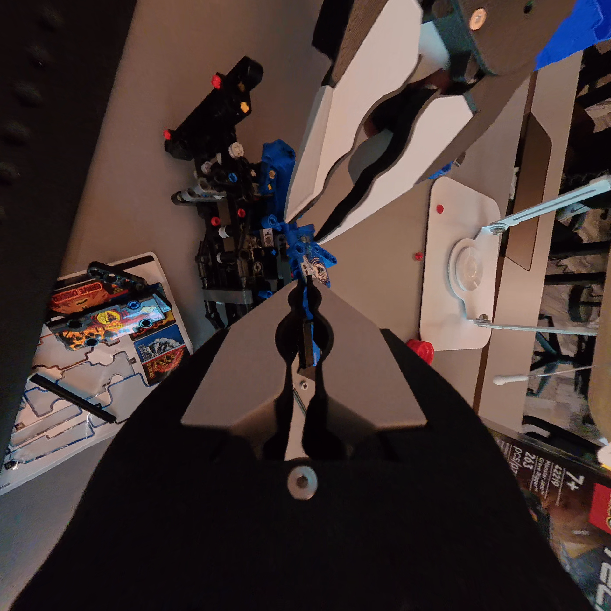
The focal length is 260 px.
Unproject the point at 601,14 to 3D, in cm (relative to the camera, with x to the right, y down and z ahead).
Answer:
(33.8, -33.2, 29.3)

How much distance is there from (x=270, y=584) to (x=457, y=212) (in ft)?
1.35

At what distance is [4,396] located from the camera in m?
0.14

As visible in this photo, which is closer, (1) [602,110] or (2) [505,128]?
(2) [505,128]

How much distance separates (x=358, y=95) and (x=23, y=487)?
28.6cm

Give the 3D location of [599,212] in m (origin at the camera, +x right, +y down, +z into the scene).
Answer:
(2.957, -0.940, 2.579)

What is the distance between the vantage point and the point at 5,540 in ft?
0.50

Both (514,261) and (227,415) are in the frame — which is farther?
(514,261)

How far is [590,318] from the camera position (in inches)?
103.00

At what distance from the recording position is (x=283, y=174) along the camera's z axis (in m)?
0.15

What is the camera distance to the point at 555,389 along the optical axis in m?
2.39

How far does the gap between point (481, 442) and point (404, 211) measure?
0.29m

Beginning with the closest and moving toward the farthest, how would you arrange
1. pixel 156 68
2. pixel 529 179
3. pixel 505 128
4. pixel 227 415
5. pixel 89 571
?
pixel 89 571, pixel 227 415, pixel 156 68, pixel 505 128, pixel 529 179

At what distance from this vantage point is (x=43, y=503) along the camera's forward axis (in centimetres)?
16.1

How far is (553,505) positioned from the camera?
0.21m

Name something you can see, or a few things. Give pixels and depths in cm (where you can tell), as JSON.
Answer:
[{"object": "black chassis", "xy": [231, 238]}, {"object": "sticker sheet", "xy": [99, 380], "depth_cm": 17.2}]

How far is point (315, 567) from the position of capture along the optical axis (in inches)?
1.56

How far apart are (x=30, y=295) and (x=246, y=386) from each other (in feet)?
0.51
